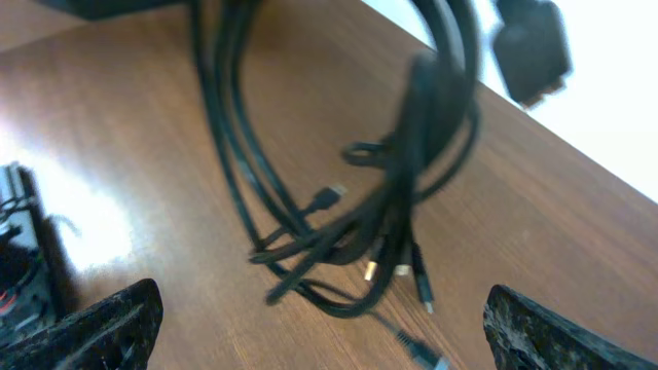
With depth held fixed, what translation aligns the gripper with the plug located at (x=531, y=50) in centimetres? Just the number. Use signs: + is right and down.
+5.2, -6.7

